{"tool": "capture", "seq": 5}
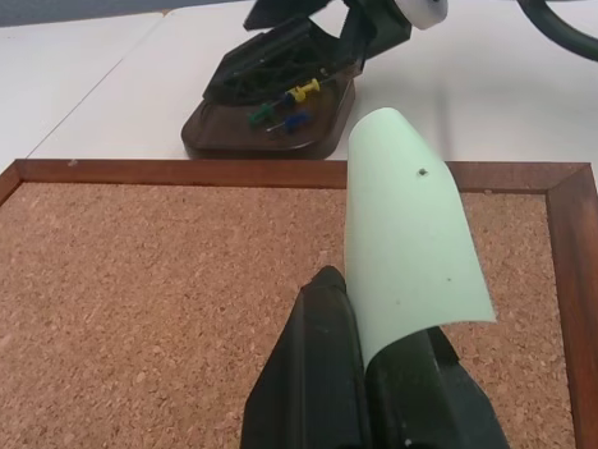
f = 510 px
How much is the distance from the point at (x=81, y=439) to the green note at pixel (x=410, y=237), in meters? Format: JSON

{"answer_m": 0.132}

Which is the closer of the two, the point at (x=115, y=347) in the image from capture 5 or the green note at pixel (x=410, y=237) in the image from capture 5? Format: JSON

{"answer": "green note at pixel (x=410, y=237) in the image from capture 5"}

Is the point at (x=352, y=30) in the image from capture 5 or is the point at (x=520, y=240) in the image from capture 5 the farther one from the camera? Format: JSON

{"answer": "point at (x=352, y=30) in the image from capture 5"}

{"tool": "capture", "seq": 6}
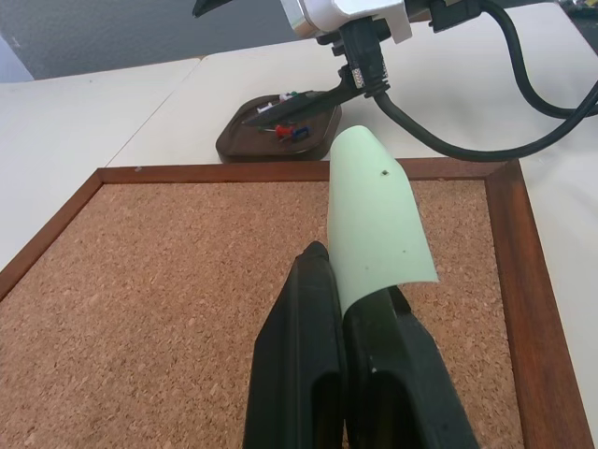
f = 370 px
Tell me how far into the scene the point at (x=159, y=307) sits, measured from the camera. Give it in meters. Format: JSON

{"answer_m": 0.182}

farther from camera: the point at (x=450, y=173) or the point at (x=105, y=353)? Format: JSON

{"answer": "point at (x=450, y=173)"}

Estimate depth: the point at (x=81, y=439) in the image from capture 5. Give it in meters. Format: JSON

{"answer_m": 0.154}

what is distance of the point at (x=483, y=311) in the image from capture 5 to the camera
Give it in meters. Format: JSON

{"answer_m": 0.069}

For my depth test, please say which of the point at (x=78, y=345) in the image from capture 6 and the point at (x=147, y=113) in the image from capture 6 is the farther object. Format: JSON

{"answer": "point at (x=147, y=113) in the image from capture 6"}

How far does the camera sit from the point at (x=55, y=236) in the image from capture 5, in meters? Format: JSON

{"answer_m": 0.235}

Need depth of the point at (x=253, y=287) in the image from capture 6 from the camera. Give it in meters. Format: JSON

{"answer_m": 0.178}

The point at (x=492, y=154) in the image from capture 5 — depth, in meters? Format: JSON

{"answer_m": 0.232}

